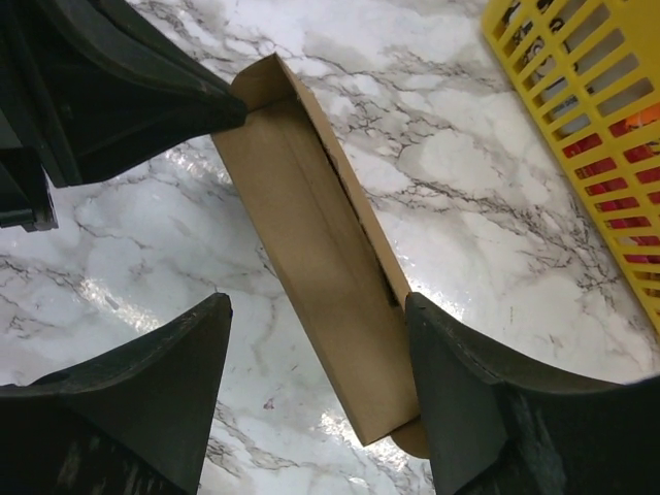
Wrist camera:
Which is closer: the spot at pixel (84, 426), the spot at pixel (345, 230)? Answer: the spot at pixel (84, 426)
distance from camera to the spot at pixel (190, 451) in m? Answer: 0.107 meters
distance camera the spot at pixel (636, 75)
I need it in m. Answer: 0.210 meters
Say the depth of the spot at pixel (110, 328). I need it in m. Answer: 0.277 meters
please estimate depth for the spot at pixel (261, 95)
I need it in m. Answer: 0.192 meters
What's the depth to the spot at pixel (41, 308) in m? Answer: 0.274 meters
